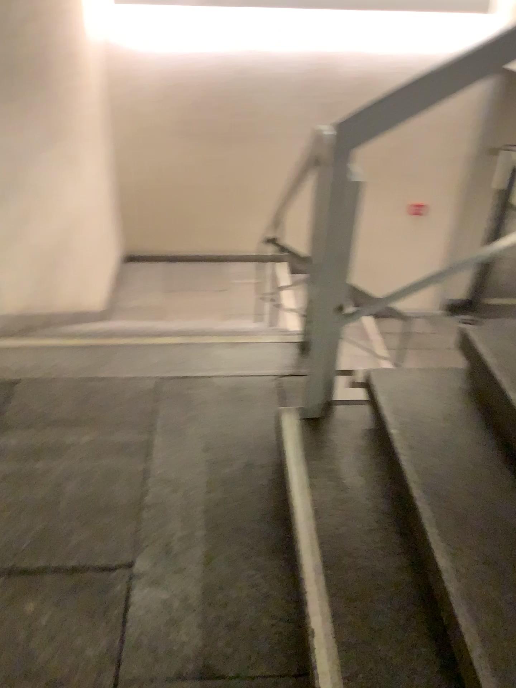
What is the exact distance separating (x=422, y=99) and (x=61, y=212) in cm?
288

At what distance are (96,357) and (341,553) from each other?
1.40 meters

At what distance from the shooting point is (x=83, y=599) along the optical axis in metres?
1.52

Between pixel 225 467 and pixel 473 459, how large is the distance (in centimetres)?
80

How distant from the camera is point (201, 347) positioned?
252 cm

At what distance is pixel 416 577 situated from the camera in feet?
4.55

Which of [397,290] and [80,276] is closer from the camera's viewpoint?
[397,290]

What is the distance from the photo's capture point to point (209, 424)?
2.10m

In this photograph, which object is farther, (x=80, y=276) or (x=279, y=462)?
(x=80, y=276)

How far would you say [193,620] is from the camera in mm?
1469

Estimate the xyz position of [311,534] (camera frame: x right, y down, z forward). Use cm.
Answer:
(15, 53, 151)

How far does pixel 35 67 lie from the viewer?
318 cm

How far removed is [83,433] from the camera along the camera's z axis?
205cm

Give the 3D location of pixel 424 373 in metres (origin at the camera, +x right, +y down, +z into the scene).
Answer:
(0.55, 0.12, 1.85)

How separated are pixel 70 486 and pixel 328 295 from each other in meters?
1.03

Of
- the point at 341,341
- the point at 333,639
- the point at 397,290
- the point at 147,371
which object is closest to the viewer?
the point at 333,639

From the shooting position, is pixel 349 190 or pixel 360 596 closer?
pixel 360 596

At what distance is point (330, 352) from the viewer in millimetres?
1864

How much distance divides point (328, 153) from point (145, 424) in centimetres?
119

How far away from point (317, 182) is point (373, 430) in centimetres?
82

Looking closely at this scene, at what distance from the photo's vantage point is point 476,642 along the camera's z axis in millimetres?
1121

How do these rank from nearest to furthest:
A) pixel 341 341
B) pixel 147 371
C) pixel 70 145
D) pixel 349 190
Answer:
pixel 349 190 < pixel 341 341 < pixel 147 371 < pixel 70 145

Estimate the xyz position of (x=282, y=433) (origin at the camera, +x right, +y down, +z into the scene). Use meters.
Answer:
(0.08, 0.31, 1.81)
